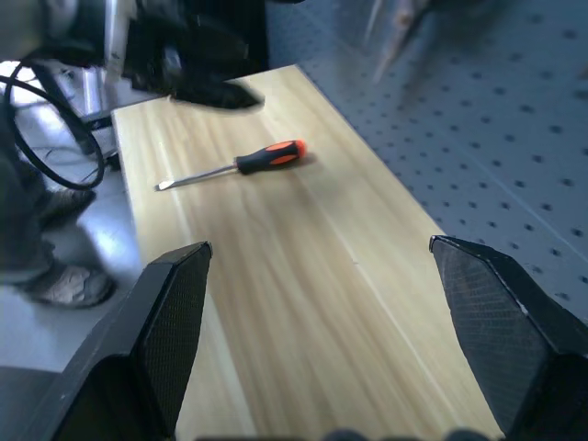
Q: What's the depth of the point at (42, 278) in this frame?
A: 38.0 inches.
Q: How far is the point at (141, 387) from where the picture was taken?
A: 2.5 inches.
Q: Relative to the camera, is the point at (288, 221) nearer than the point at (364, 320)? (Y/N)
A: N.
Q: How far is the point at (356, 321) from me, looking through this camera?
A: 12.8 inches.
Q: I'd like the distance from the camera to the point at (170, 118).
A: 21.2 inches.
Q: Find the depth of the point at (478, 131).
A: 11.2 inches.
